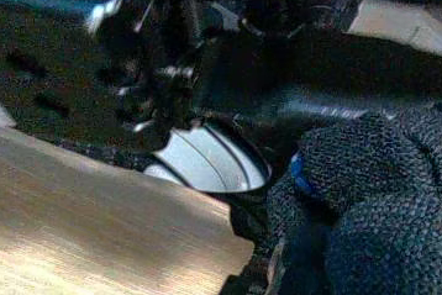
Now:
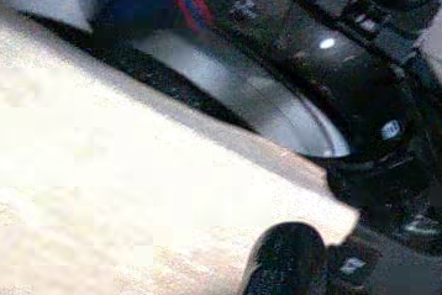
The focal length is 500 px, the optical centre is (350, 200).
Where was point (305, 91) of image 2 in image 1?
[221, 129]
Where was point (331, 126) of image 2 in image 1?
[246, 160]
